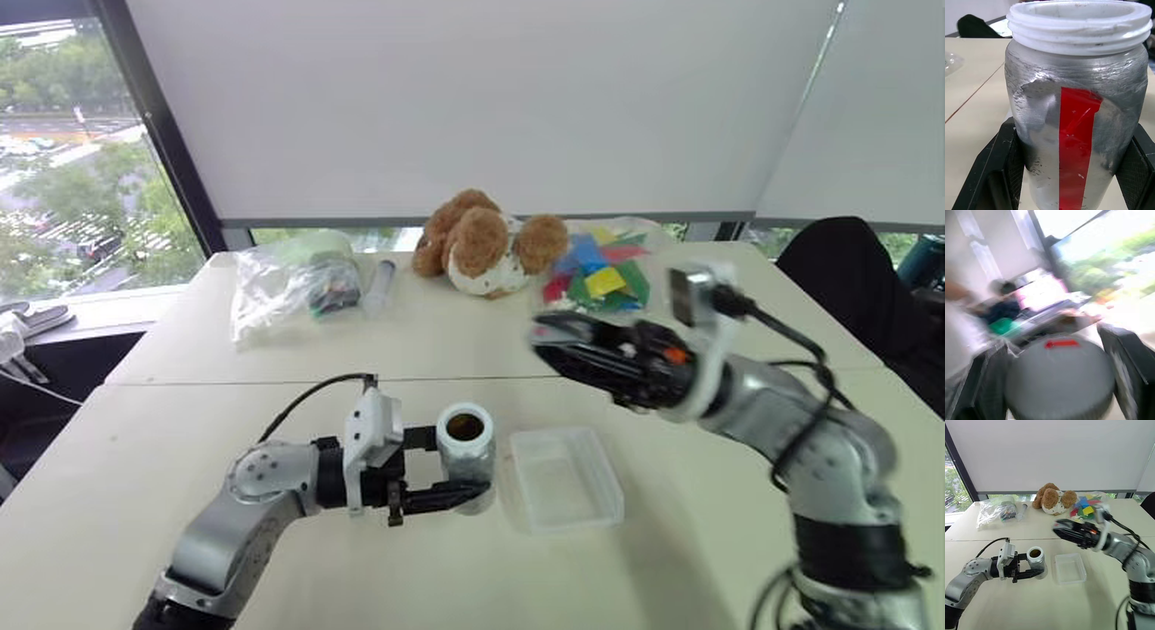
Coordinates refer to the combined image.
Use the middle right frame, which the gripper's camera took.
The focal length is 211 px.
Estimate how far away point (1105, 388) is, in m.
0.076
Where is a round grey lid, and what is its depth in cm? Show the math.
Pixel: (1058, 385)
Edge pixels: (1005, 387), (1113, 387)
Apparent size = 1113 - 1005 = 108 px
Real size ≈ 4.3 cm
Depth = focal length × real size / apparent size = 211 × 4.3 / 108 = 8.4 cm
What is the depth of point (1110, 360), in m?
0.086
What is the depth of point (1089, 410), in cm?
7.1
